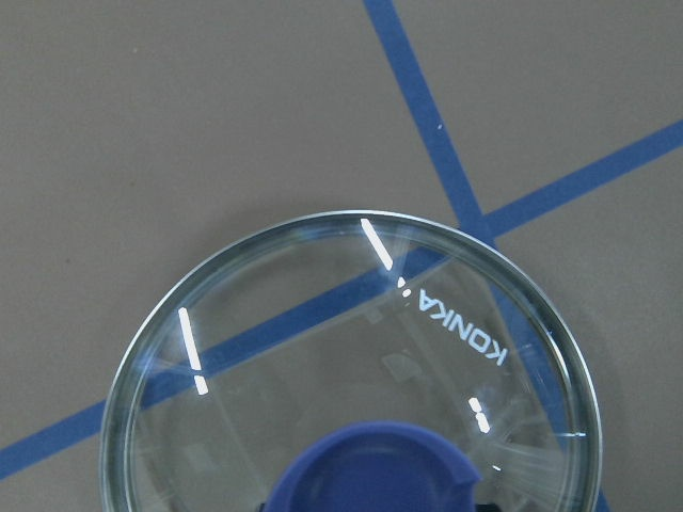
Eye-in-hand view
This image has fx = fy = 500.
Question: Please verify whether the lens is less than 80 mm from the point at (175, 354). Write 1 for yes and 0 for no.
Answer: 0

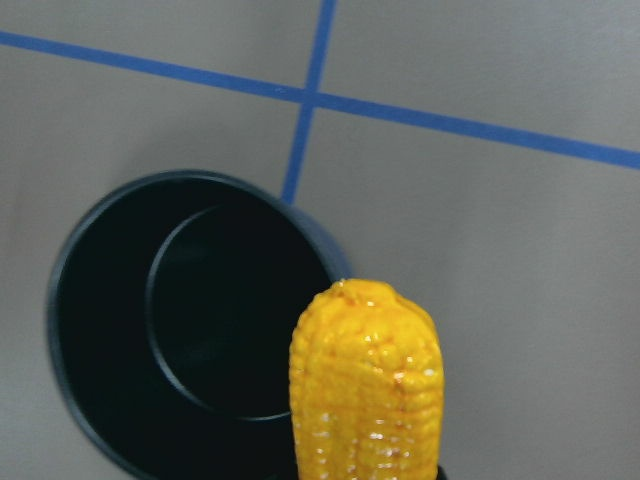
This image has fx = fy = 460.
Question: Please verify whether the lens is less than 600 mm from the point at (258, 349). Write 1 for yes and 0 for no.
Answer: 1

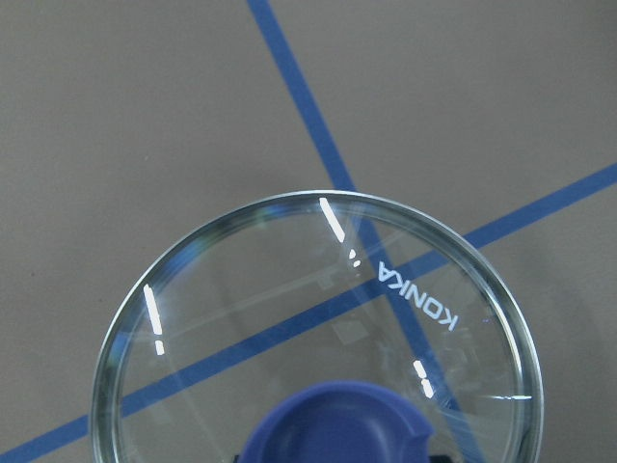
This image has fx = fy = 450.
Question: Please verify whether the lens is less than 100 mm from the point at (470, 231). Write 1 for yes and 0 for no.
Answer: 0

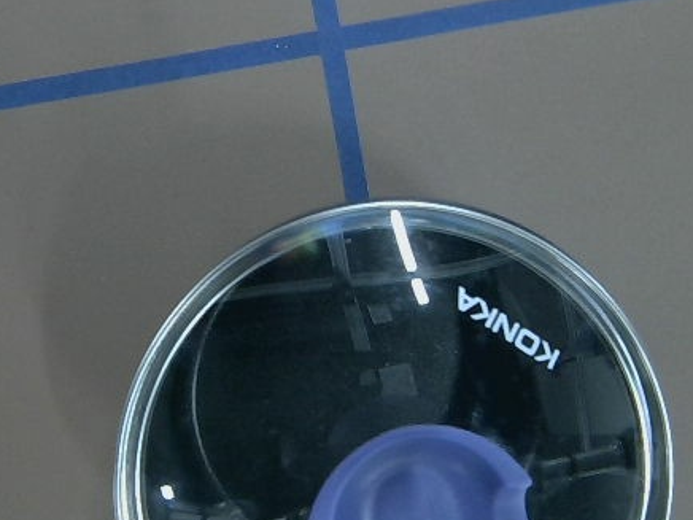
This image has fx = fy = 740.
Question: Please verify whether the lens is less than 500 mm from the point at (394, 476). Write 1 for yes and 0 for no.
Answer: 1

